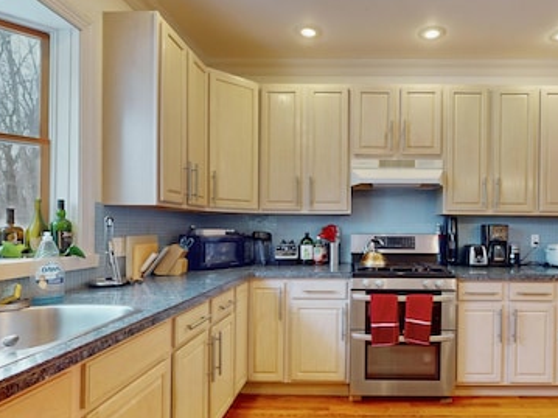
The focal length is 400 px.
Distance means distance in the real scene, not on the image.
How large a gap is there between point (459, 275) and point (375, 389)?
96 centimetres

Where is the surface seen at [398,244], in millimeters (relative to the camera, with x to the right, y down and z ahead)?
(998, 295, 3154)

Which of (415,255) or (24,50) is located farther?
(415,255)

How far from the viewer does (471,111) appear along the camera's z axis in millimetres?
2883

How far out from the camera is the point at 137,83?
2.37m

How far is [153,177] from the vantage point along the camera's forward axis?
233 cm

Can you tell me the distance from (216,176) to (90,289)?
114 cm

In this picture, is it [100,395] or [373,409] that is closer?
[100,395]

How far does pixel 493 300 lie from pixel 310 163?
168 cm

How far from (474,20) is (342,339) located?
235 centimetres

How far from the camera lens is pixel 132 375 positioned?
144 cm

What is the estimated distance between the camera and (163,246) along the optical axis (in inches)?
117

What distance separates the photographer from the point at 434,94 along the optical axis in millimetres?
2949

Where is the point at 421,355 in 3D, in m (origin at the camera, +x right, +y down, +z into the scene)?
(0.97, 0.99, 2.53)

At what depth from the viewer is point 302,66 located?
135 inches

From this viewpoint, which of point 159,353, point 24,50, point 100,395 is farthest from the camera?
point 24,50

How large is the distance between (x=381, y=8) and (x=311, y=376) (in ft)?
8.18

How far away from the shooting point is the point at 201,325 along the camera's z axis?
6.62 feet

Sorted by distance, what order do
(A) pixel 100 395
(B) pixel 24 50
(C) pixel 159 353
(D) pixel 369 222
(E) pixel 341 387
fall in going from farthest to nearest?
1. (D) pixel 369 222
2. (E) pixel 341 387
3. (B) pixel 24 50
4. (C) pixel 159 353
5. (A) pixel 100 395

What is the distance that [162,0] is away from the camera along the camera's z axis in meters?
2.76

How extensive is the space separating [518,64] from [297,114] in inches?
73.5

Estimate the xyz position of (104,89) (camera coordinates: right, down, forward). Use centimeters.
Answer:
(-89, -63, 240)
